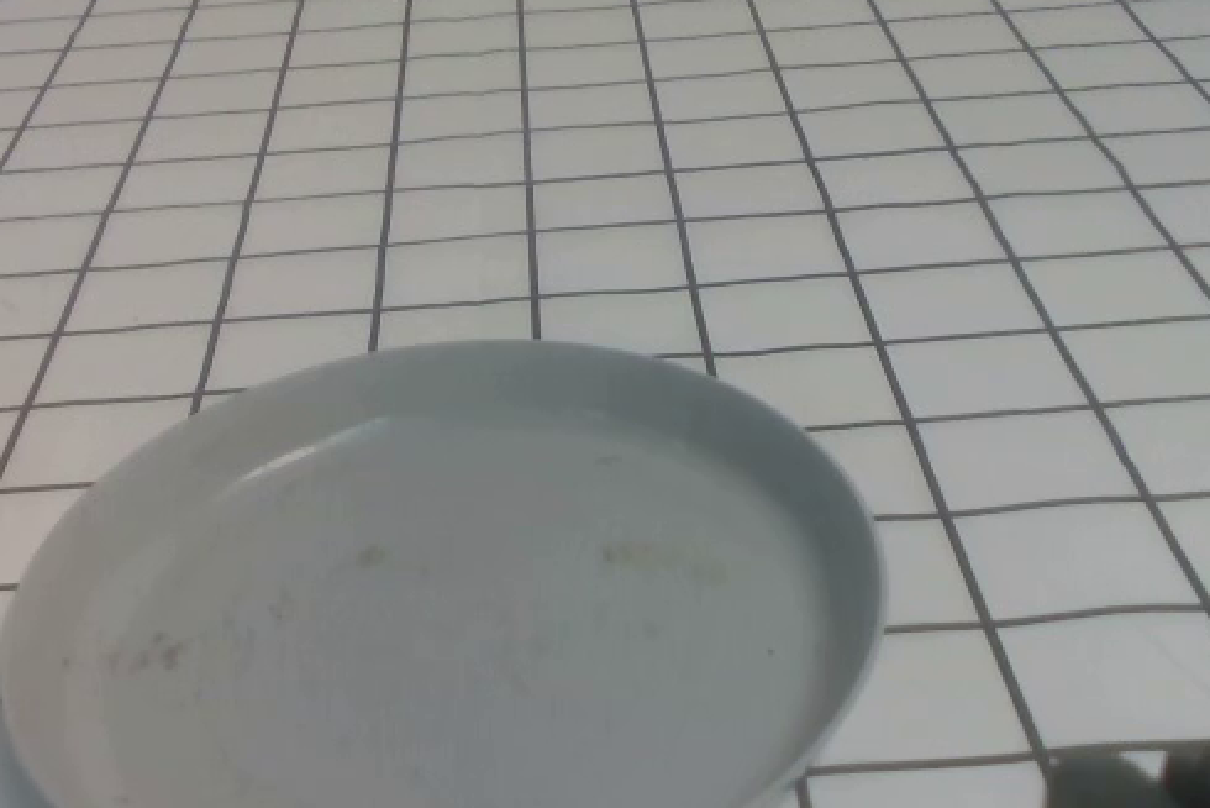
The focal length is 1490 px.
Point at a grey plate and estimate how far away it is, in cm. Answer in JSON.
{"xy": [435, 646], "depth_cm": 33.2}
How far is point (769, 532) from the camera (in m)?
0.353
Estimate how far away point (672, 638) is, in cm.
32.9
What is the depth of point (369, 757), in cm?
30.8
